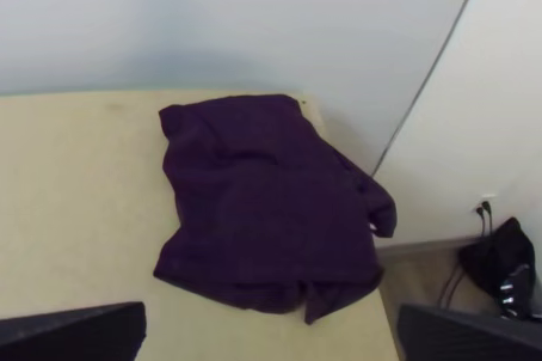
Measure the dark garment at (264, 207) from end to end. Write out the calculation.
Real size: about 27.2 cm
Endpoints: (177, 204), (395, 212)
Size in the image = sqrt((395 - 177)^2 + (212 - 204)^2) = 218 px
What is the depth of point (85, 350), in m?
0.074
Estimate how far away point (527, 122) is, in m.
0.973
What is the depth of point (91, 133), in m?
0.515
